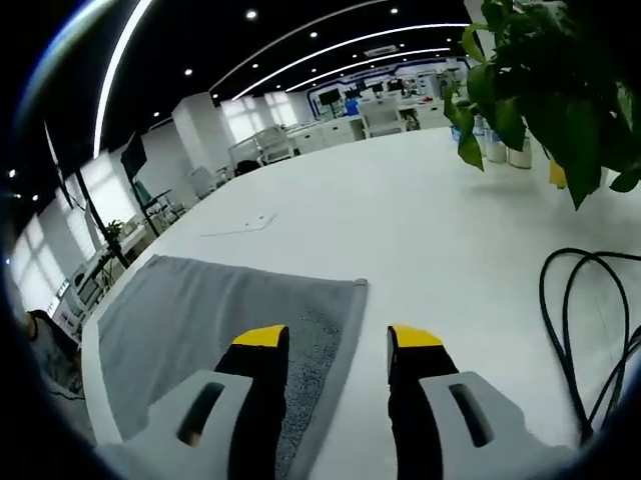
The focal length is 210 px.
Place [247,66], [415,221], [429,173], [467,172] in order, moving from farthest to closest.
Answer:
1. [247,66]
2. [429,173]
3. [467,172]
4. [415,221]

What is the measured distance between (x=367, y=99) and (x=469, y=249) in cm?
312.6

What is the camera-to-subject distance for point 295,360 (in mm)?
153

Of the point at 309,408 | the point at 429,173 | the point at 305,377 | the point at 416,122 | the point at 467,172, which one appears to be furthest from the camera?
the point at 416,122

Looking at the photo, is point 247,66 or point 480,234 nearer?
point 480,234

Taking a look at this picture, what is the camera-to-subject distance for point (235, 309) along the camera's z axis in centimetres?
22.6

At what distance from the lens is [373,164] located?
0.51 meters

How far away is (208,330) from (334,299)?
0.528ft

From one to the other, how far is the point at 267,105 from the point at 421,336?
721.5 centimetres

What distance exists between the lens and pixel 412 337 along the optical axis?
8.4 centimetres

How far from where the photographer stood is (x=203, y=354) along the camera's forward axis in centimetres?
17.5

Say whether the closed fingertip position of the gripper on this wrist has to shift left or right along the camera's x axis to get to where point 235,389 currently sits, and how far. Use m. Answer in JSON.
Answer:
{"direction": "left", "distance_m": 0.042}

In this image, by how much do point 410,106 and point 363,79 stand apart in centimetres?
435.5

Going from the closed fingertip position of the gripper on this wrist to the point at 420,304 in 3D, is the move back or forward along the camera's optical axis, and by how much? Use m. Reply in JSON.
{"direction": "forward", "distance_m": 0.035}

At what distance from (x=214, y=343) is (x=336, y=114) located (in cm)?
613.2

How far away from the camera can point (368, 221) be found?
29.6cm

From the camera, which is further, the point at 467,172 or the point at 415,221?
the point at 467,172

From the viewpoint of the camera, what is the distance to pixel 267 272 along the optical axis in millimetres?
269

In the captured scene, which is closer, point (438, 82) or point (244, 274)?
point (244, 274)

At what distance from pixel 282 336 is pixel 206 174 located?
12.132ft

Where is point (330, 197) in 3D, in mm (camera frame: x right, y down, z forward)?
(-3, -69, 411)

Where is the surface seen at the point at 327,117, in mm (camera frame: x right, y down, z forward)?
(-135, -3275, 5390)

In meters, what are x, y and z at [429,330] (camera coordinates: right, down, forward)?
(0.075, 0.076, 0.139)

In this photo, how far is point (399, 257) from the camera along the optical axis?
8.59 inches

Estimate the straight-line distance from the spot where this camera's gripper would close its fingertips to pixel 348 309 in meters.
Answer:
0.06

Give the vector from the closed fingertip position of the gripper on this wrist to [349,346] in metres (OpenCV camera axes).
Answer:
(0.002, 0.036, 0.024)

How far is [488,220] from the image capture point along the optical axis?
21.0 cm
